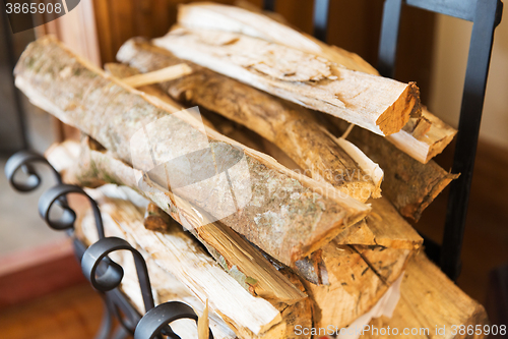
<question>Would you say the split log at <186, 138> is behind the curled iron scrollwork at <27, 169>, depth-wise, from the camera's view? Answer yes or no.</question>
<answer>No.</answer>
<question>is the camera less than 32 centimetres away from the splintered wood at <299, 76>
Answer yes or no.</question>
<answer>No.</answer>
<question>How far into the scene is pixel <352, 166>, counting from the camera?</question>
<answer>55 centimetres.</answer>
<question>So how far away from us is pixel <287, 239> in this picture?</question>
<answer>47 centimetres.</answer>
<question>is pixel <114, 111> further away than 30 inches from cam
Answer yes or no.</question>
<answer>No.</answer>
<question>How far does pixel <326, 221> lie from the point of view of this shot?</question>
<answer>46 centimetres.</answer>
